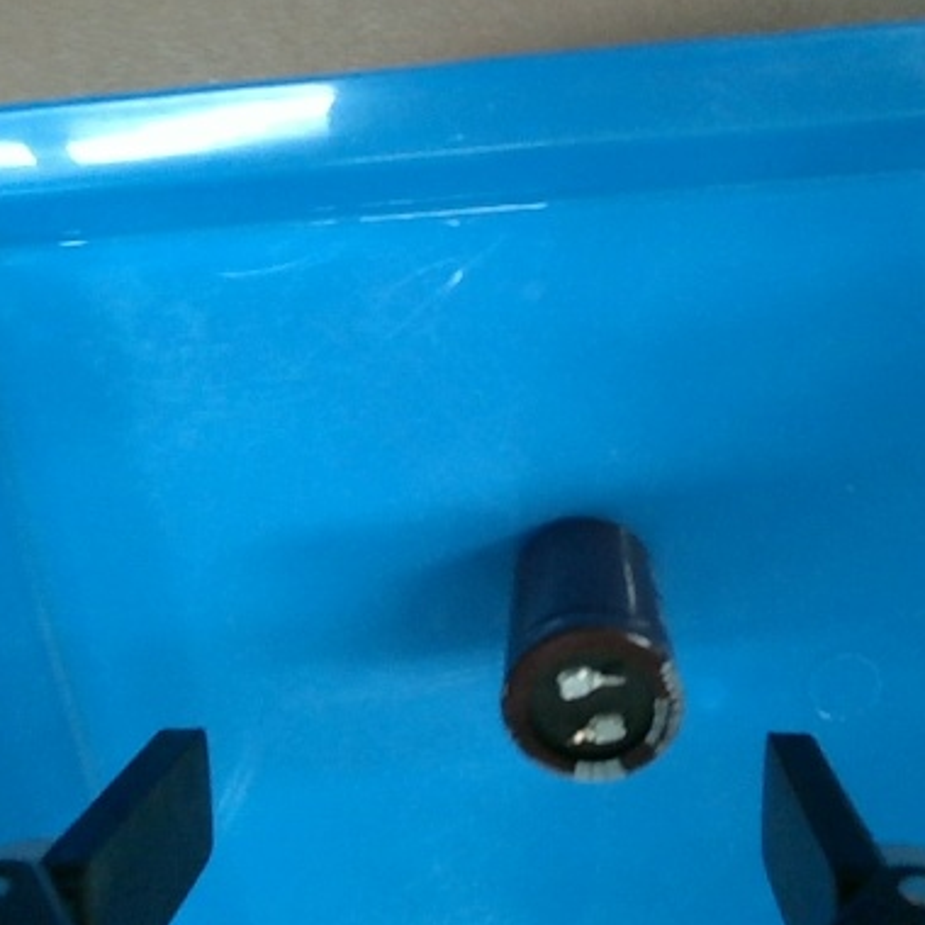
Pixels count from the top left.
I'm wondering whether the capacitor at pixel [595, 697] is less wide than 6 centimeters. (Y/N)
Y

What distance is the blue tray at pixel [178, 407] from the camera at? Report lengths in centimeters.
18.8

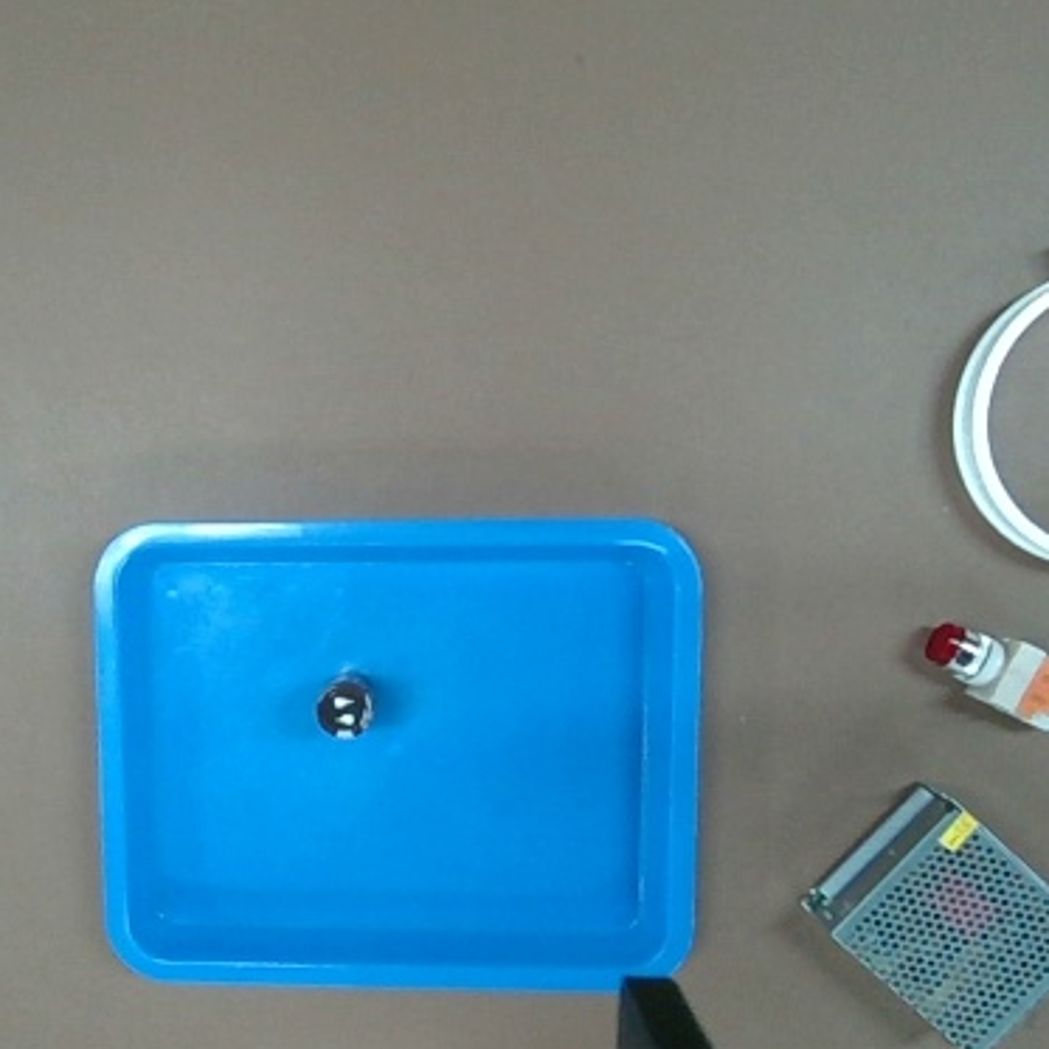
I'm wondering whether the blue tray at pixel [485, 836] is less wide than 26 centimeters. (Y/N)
N

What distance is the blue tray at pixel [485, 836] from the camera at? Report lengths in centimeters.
63.7

